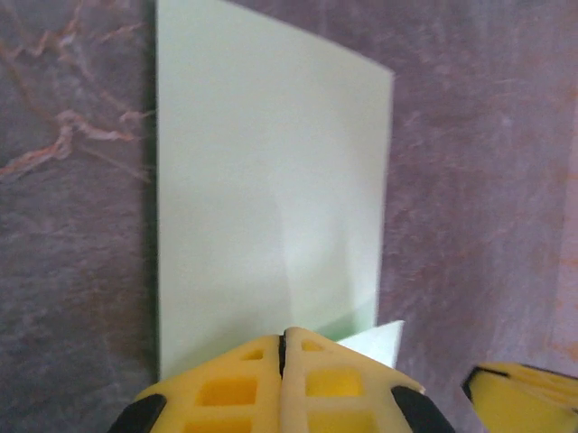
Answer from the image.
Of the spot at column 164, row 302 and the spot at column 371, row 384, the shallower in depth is the spot at column 371, row 384.
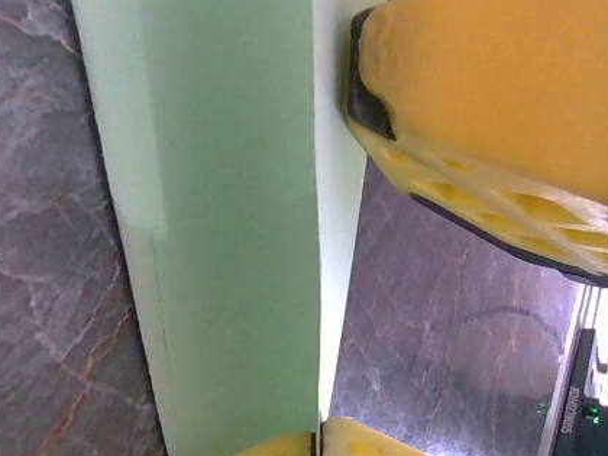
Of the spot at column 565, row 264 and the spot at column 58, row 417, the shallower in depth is the spot at column 58, row 417.
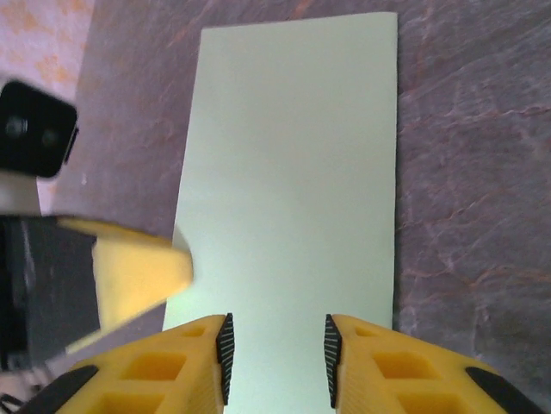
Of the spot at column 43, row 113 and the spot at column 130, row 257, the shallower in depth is the spot at column 130, row 257.
